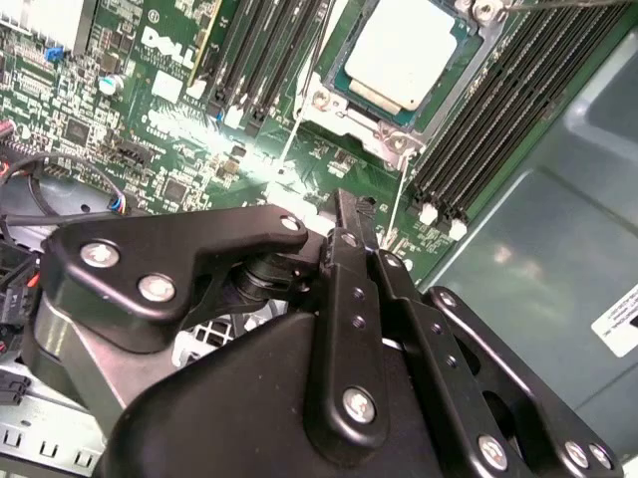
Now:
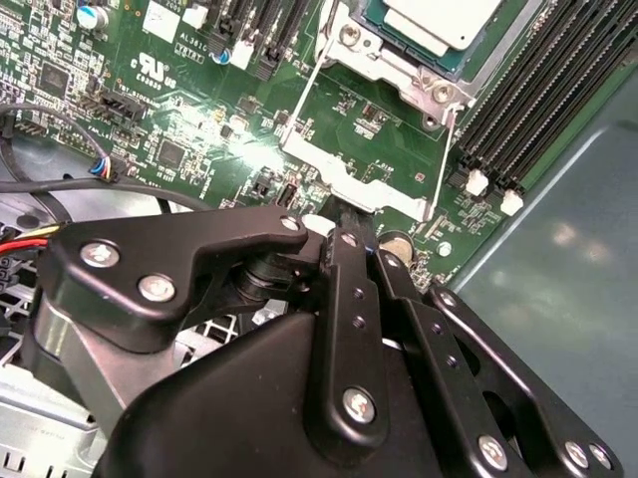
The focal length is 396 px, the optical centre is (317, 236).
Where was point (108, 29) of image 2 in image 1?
[123, 92]
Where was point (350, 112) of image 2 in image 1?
[324, 156]
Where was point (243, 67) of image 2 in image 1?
[235, 126]
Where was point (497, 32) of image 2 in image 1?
[441, 94]
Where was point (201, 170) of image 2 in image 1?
[201, 203]
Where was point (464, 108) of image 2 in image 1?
[416, 153]
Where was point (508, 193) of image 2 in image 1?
[455, 222]
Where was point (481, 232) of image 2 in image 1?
[437, 251]
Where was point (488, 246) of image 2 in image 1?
[443, 263]
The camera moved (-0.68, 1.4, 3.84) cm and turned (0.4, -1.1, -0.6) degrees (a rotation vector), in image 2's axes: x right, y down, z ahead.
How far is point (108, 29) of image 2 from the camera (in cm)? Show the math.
In image 1: (123, 92)
Lens distortion: small
Corrected for the turn = (123, 92) rotated by (-0.4, 1.1, 0.6) degrees = (134, 94)
Shift in y = 94 - 29 = 65 px
Pixels from centre = 94 - 236 = -142 px
Depth = (focal length × move down - pixels from centre × move ahead) / shift = (396 × 1.4 - (-142) × 3.84) / 65 = (554.4 - (-545.28)) / 65 = 1099.68 / 65 = 16.9 cm
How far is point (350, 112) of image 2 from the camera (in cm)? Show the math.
In image 1: (324, 156)
Lens distortion: small
Corrected for the turn = (324, 156) rotated by (-0.4, 1.1, 0.6) degrees = (332, 159)
Shift in y = 159 - 112 = 47 px
Pixels from centre = 159 - 236 = -77 px
Depth = (focal length × move down - pixels from centre × move ahead) / shift = (396 × 1.4 - (-77) × 3.84) / 47 = (554.4 - (-295.68)) / 47 = 850.08 / 47 = 18.1 cm
